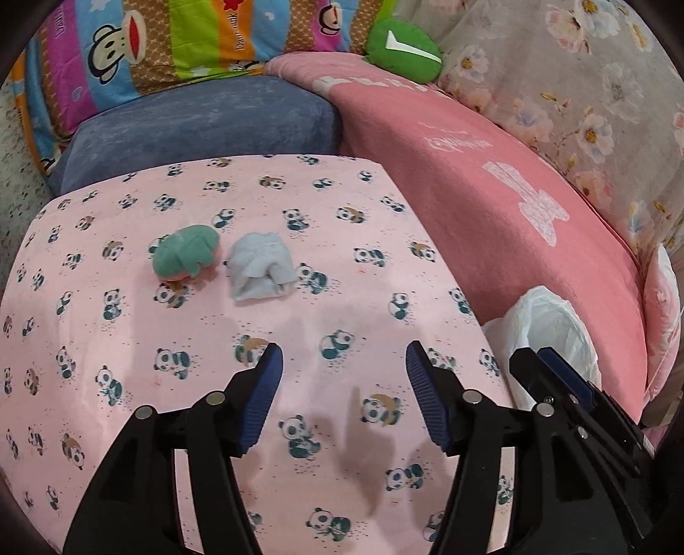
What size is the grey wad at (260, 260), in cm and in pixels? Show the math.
True size ≈ 5.9 cm
Edge pixels: (257, 232), (265, 298)
Size in the image = √((265 − 257)² + (298 − 232)²) = 66 px
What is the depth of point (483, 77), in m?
0.728
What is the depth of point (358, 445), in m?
0.181
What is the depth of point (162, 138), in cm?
38.1
